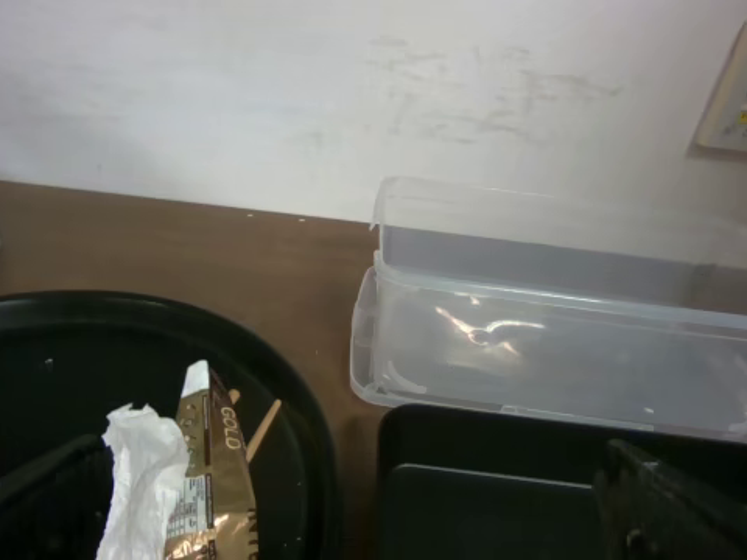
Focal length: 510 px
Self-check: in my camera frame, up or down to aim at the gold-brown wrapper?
down

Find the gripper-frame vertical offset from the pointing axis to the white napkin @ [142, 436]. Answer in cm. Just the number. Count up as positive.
-8.4

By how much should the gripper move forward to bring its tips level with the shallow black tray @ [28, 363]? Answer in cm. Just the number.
22.2

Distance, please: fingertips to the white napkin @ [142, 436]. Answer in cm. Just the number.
15.9

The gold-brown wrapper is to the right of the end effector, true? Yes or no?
No

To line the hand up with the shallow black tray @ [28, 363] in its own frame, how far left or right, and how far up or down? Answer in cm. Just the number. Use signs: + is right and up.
-22.7, -12.9

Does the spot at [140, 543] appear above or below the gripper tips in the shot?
Below

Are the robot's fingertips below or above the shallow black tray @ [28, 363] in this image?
Below

